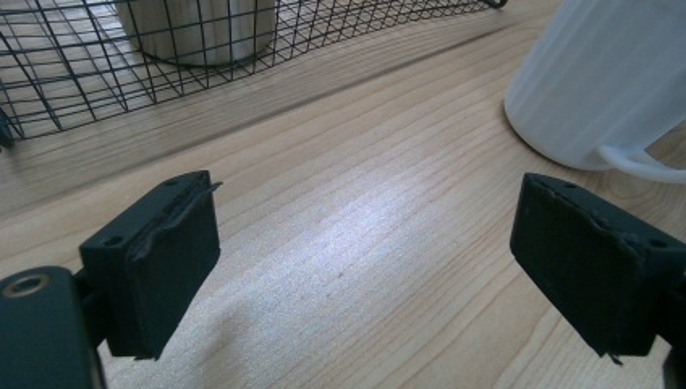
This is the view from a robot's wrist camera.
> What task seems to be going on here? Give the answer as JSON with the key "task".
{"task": "unclear; perhaps moving a white mug or items near a wire basket on a table"}
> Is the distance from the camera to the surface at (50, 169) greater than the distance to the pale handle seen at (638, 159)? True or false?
false
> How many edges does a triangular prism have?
Nine edges
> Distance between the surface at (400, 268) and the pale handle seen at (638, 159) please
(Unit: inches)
5.4
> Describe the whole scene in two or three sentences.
Two dark gripper fingers are spread apart over a light wood-grain surface. A white mug-like object with a handle is at the upper right, and a black wire mesh basket is at the upper left. A pale, rounded object can be seen through the mesh.
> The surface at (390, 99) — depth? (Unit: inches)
8.4
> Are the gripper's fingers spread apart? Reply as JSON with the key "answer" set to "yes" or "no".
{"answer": "yes"}
